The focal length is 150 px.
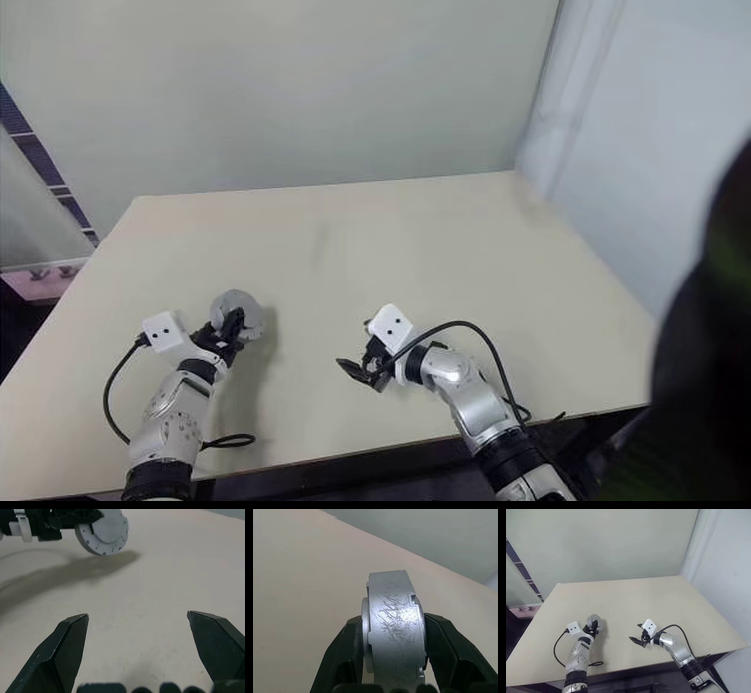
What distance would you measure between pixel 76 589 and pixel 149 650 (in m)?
0.135

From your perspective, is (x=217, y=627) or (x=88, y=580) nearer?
(x=217, y=627)

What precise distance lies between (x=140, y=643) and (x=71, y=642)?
4.28 inches

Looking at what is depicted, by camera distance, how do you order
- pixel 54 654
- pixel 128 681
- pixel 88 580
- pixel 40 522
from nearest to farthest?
pixel 54 654, pixel 128 681, pixel 40 522, pixel 88 580

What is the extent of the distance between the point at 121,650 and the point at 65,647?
10.1cm

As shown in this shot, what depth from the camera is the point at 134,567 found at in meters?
0.273

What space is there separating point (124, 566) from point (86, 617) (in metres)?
0.193

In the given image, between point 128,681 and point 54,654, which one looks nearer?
point 54,654

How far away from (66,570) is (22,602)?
85mm

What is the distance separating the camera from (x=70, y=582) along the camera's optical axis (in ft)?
0.773

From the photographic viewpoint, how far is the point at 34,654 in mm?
61

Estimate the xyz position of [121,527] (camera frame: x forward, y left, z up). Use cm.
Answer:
(25.1, -0.2, 12.3)

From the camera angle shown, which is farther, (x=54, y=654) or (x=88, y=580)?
(x=88, y=580)

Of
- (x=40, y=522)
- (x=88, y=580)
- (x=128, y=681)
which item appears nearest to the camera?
(x=128, y=681)

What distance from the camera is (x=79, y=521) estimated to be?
8.05 inches

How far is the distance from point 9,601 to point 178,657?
8.94 inches

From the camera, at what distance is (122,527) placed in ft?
0.828

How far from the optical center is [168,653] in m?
0.162

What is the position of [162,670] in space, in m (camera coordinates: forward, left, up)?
(0.149, -0.041, -0.069)

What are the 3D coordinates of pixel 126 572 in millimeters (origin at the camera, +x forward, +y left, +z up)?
(261, -10, 49)

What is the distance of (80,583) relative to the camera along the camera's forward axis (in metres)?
0.234

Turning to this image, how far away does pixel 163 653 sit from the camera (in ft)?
0.531

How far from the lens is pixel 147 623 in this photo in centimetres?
18.9
